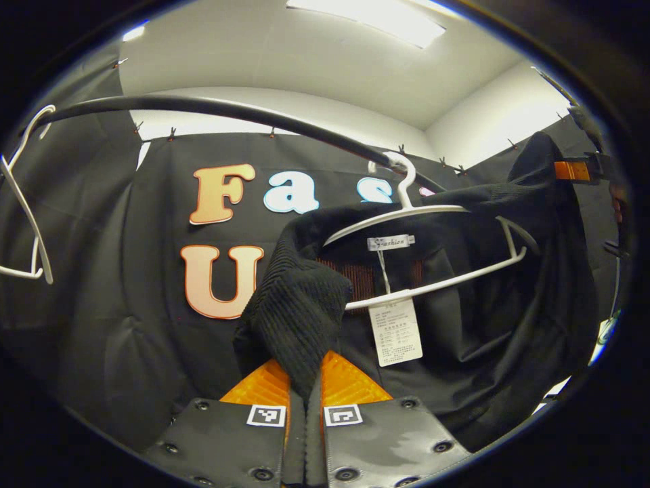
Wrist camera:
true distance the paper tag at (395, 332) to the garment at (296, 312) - 116 mm
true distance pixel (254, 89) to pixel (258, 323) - 1884 mm
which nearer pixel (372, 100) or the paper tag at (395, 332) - the paper tag at (395, 332)
